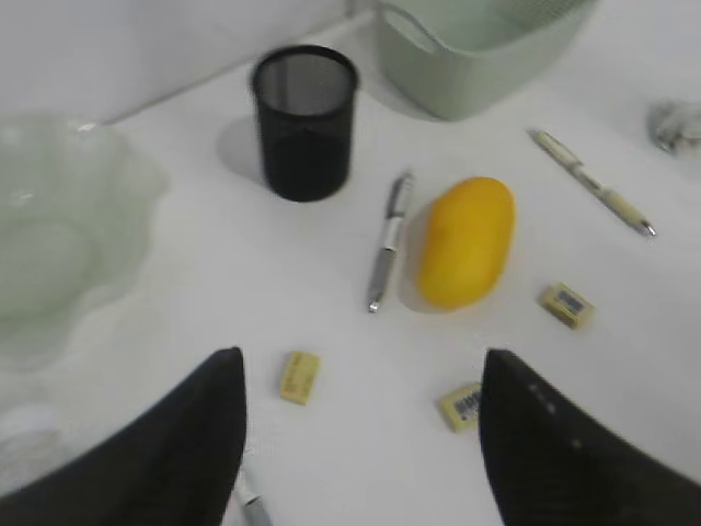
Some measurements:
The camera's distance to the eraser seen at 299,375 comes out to thirty-six centimetres.
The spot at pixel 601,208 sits forty-six centimetres from the camera.
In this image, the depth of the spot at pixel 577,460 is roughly eight centimetres.
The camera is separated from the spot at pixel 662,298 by forty-one centimetres.
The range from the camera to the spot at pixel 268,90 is forty-one centimetres.
